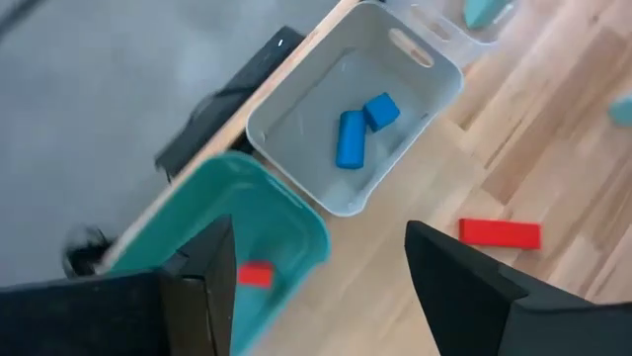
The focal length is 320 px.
Operator: The red block seen at x=488, y=232 width? In mm, please. Leave out the unit.
Robot: 28
Operator: Please tell me how long the red block seen at x=488, y=232 is. In mm, please. Leave out the unit.
Robot: 93
Operator: Width of the small blue cube seen at x=380, y=109 greater than 84 millimetres? True or false?
Robot: False
